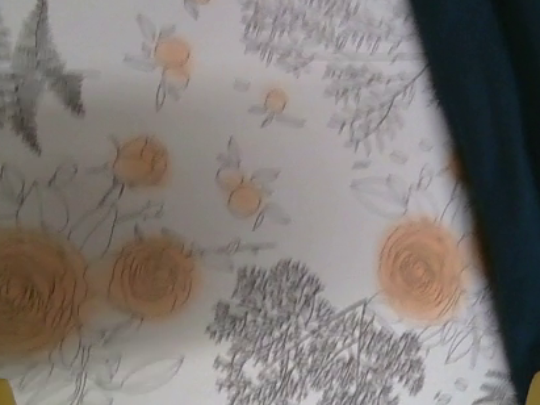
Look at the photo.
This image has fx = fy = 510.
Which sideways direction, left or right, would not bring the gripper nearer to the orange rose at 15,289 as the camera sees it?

right

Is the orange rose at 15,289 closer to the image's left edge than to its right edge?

yes

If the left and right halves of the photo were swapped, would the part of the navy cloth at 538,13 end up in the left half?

yes

